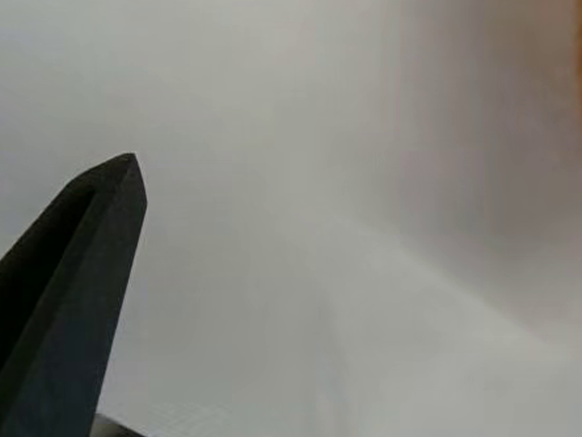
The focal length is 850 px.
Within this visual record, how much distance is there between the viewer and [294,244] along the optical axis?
255 millimetres

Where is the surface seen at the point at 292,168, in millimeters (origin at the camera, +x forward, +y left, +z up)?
(247, -1, 14)

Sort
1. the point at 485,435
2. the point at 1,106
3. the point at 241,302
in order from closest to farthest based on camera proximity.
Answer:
the point at 1,106 → the point at 241,302 → the point at 485,435

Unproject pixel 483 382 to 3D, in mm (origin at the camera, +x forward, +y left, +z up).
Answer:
(283, -66, -56)

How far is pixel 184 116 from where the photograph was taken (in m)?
0.238

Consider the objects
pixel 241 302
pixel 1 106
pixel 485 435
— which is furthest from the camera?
pixel 485 435

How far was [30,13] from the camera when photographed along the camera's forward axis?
0.733ft

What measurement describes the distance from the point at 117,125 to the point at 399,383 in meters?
0.121

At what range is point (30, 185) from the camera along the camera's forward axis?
23.6cm

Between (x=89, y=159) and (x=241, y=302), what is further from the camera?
(x=241, y=302)

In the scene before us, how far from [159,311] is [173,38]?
7.8cm

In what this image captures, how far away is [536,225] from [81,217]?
0.623 ft

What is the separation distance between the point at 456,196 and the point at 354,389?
71 millimetres

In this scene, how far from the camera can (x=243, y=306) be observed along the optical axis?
258 millimetres

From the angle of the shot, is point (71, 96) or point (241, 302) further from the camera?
point (241, 302)

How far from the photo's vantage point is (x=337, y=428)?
0.277m

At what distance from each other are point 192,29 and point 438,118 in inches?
2.97

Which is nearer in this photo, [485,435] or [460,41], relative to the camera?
[460,41]

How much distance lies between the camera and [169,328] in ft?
0.838

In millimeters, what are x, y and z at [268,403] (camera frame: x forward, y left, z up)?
(269, 6, -58)

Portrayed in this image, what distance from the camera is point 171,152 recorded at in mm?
240

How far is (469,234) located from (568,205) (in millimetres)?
35

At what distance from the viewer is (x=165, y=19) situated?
22.9cm
